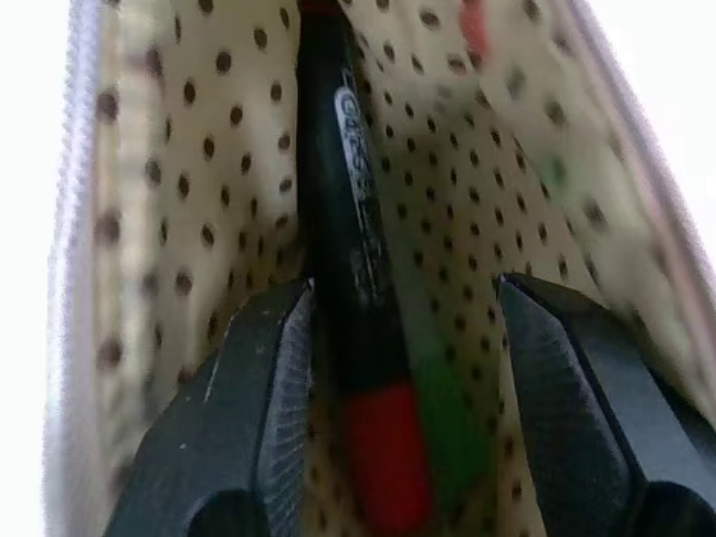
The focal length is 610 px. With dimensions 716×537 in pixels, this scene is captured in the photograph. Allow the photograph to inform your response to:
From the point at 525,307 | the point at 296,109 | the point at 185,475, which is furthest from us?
the point at 296,109

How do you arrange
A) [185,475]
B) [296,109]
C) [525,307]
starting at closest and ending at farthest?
1. [185,475]
2. [525,307]
3. [296,109]

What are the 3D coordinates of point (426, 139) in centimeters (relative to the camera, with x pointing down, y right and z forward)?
(-2.8, 1.5, 12.8)

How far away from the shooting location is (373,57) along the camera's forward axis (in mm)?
120

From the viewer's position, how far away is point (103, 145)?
0.074m

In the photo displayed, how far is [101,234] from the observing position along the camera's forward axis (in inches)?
2.93

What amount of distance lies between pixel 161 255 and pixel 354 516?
3.27 inches

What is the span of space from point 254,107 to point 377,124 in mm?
33

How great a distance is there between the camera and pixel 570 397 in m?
0.071

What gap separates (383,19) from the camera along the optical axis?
11.8cm

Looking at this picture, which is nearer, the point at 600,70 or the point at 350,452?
the point at 600,70

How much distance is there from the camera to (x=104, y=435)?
0.072 metres

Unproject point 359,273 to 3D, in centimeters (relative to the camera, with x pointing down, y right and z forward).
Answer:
(0.1, 0.0, 12.2)

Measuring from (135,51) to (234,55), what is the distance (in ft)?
0.084

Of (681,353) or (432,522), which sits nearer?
(681,353)

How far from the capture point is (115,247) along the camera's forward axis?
7.6 centimetres

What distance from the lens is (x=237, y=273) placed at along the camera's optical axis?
10.8 centimetres

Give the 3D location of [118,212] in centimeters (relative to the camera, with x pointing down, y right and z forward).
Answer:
(-0.7, -3.0, 7.6)

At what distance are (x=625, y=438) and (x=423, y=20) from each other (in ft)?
0.265

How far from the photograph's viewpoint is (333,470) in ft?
0.438
